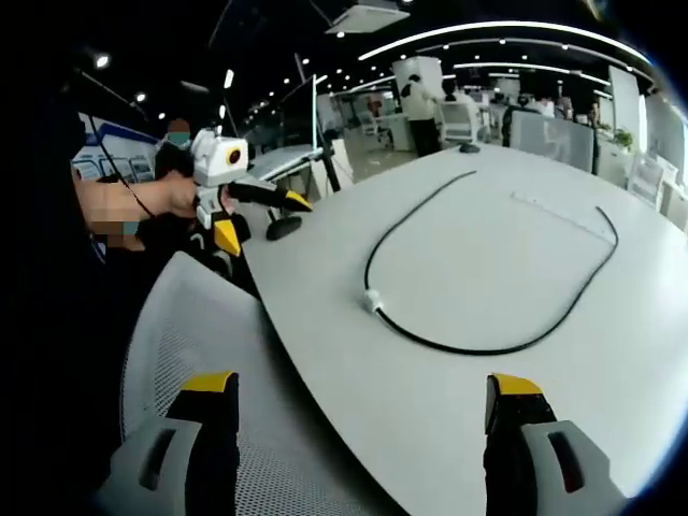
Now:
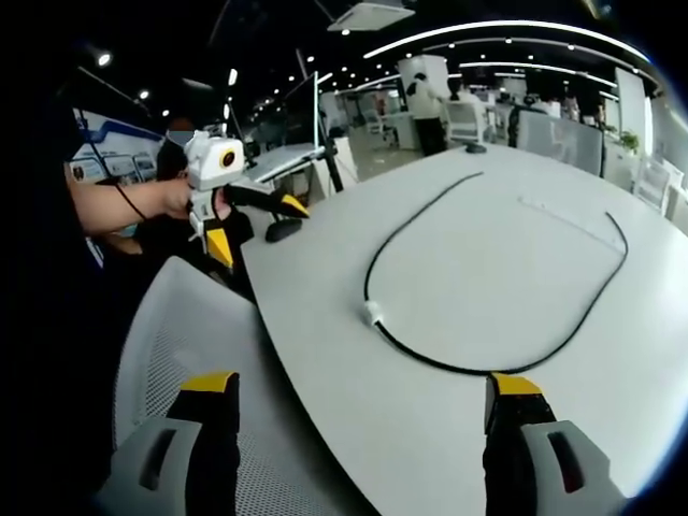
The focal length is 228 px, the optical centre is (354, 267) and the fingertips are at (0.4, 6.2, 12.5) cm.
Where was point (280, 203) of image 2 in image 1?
[284, 199]
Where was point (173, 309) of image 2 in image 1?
[179, 305]
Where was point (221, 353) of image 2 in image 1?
[227, 348]
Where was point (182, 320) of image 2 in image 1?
[189, 315]
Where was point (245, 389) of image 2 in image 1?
[247, 386]
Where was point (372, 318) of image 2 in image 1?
[373, 305]
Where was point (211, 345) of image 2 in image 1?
[217, 339]
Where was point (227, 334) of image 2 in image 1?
[232, 330]
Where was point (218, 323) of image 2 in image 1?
[223, 318]
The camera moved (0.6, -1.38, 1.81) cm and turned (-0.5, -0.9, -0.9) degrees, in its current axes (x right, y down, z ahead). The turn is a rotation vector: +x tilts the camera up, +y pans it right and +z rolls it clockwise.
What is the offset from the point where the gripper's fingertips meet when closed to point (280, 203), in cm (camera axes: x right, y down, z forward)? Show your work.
Same point in image 1: (284, 199)
Lens distortion: small
Corrected for the turn = (284, 199) rotated by (0.5, 0.9, 0.9) degrees = (289, 196)
Disparity in x = 289 - 280 = 9 px, too small to triangulate
Depth by eye: about 30.6 cm
Right of the camera: about -10.7 cm
Down from the camera: about -9.1 cm
Offset = (right, down, depth) - fingertips = (-10.7, -9.1, 30.6) - (0.4, 6.2, 12.5) = (-11.1, -15.3, 18.1) cm
Between the fingers? no
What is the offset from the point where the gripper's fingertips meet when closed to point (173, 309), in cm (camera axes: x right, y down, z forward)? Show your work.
Same point in image 1: (179, 305)
Lens distortion: too large to triangulate
Depth by eye: about 22.4 cm
Right of the camera: about -23.7 cm
Down from the camera: about 5.5 cm
Offset = (right, down, depth) - fingertips = (-23.7, 5.5, 22.4) - (0.4, 6.2, 12.5) = (-24.1, -0.7, 9.9) cm
Between the fingers? no
